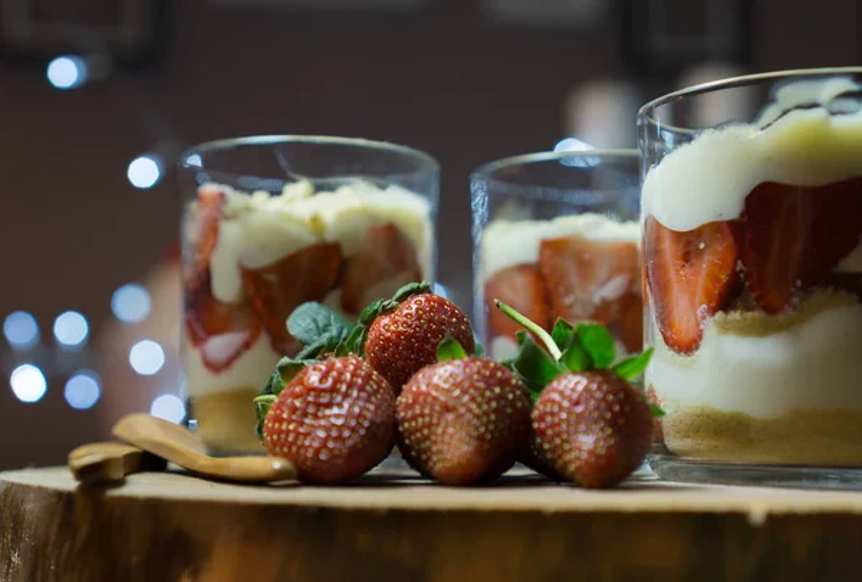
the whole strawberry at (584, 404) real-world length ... 2.0 inches.
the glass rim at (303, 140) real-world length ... 3.5 inches.
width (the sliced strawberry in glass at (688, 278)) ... 0.9 inches.
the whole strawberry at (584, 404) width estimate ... 1.3 inches.
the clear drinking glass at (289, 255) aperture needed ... 3.0 inches.
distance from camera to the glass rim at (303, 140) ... 19.7 inches.
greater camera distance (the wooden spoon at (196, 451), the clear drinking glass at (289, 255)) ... The clear drinking glass.
